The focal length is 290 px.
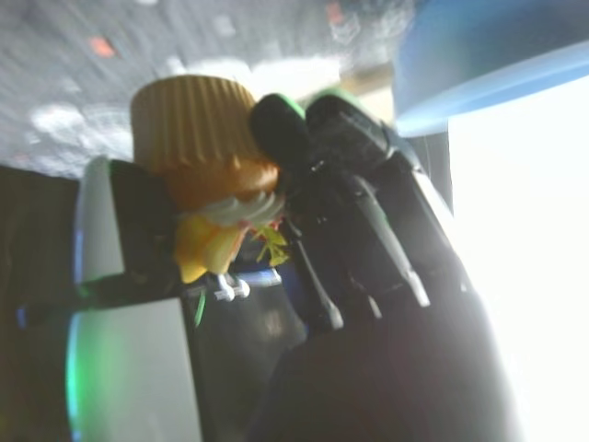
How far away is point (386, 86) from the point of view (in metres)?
0.24
